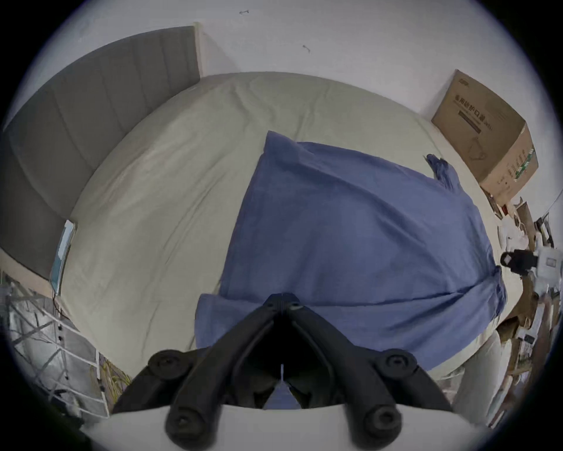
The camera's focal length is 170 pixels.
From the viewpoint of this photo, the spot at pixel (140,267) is 0.16 metres away.
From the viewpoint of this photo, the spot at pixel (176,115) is 0.35 metres away.
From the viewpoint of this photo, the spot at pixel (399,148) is 0.34 metres away.
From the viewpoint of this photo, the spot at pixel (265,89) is 0.45 metres away.
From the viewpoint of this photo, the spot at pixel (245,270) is 0.17 metres away.
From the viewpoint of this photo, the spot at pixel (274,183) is 0.23 metres away.
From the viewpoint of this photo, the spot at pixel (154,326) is 0.13 metres away.
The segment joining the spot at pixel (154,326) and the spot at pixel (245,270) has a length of 0.13 metres.
